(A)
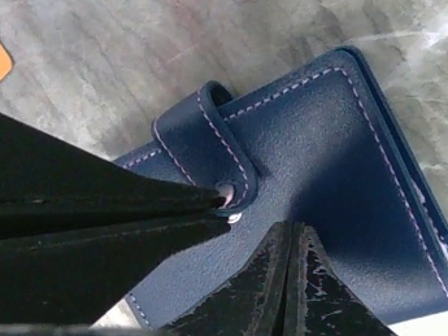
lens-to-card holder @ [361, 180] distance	13.6 cm
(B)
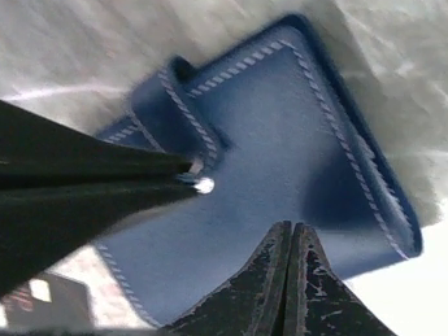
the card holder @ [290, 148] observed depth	15.5 cm
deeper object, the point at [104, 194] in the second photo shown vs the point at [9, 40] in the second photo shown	the point at [9, 40] in the second photo shown
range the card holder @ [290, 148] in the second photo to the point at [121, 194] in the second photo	4.6 cm
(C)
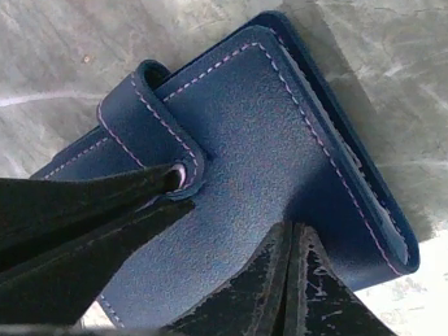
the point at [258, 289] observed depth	9.6 cm
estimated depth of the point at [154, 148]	15.7 cm
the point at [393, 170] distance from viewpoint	14.2 cm
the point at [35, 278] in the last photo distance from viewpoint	11.8 cm
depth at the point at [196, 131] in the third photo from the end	15.0 cm
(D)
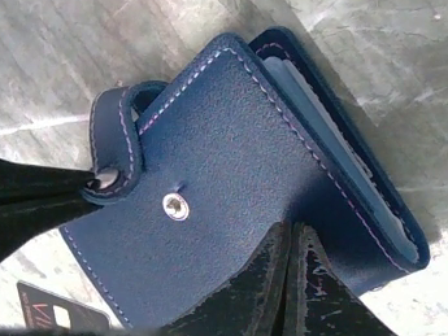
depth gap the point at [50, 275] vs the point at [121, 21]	7.6 cm
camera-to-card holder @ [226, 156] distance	14.5 cm
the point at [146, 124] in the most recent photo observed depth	15.5 cm
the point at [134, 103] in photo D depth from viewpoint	16.2 cm
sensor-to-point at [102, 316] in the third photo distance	23.4 cm
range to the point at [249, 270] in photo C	10.7 cm
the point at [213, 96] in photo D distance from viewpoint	14.0 cm
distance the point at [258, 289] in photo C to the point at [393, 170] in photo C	6.3 cm
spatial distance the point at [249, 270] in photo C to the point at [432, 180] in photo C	5.9 cm
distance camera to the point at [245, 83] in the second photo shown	15.5 cm
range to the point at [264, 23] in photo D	14.7 cm
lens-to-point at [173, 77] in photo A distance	17.2 cm
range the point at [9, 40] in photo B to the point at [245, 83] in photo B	10.1 cm
